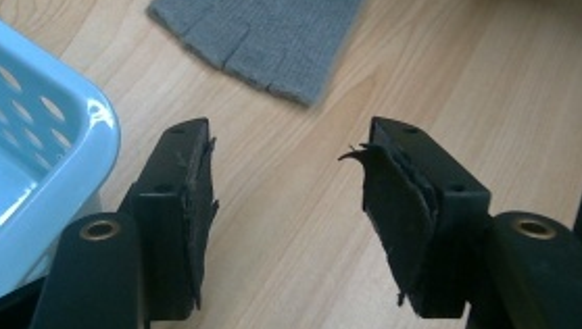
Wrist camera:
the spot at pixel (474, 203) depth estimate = 7.6 cm
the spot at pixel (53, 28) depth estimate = 20.4 cm
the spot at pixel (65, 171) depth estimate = 9.4 cm
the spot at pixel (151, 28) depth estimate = 21.8 cm
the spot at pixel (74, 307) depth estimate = 5.8 cm
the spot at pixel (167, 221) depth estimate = 7.9 cm
